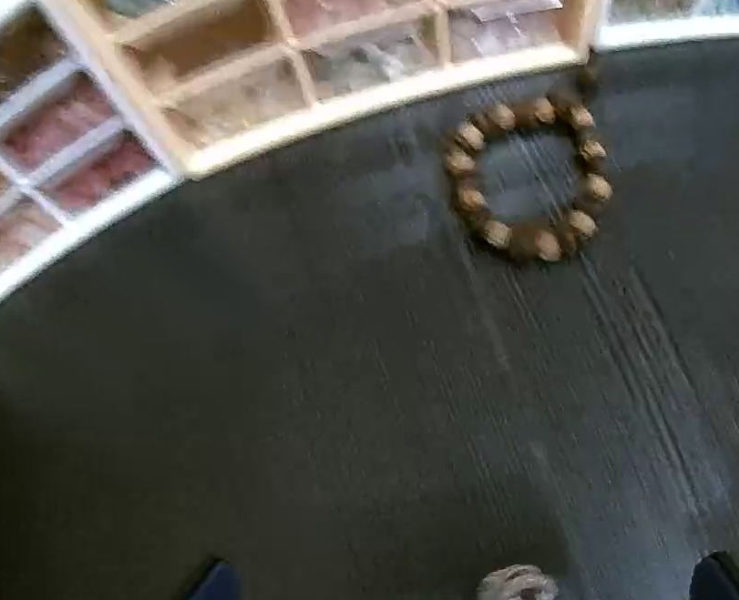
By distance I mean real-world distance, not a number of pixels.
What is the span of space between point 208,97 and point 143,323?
0.301ft

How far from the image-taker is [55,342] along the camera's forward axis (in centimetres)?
21.9

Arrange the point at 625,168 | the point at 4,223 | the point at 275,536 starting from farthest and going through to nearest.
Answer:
the point at 4,223 → the point at 625,168 → the point at 275,536

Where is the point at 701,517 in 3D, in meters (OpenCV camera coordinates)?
(0.098, 0.063, 0.136)

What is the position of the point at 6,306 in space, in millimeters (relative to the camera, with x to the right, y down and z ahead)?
(-182, -6, 239)

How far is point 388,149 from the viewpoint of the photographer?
219 millimetres

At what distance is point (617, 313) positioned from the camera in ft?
0.558

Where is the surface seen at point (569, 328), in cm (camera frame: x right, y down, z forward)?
(6.3, 0.8, 17.2)

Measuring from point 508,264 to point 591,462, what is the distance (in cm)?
7.2

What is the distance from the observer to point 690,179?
7.36 inches

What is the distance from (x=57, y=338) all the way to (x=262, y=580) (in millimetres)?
141

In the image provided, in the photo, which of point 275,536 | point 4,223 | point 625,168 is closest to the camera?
point 275,536

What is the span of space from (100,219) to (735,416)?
26.7 centimetres

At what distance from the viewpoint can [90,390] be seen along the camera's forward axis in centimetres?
20.4

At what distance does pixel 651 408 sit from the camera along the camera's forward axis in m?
0.155

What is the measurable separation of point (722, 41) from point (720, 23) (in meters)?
0.011

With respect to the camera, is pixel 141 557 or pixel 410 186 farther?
pixel 410 186

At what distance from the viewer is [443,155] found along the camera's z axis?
0.696 ft

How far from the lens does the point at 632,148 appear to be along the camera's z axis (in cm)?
19.7

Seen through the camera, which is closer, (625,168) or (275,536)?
(275,536)

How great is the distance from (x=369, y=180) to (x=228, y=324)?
0.246ft

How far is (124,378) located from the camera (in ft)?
0.662
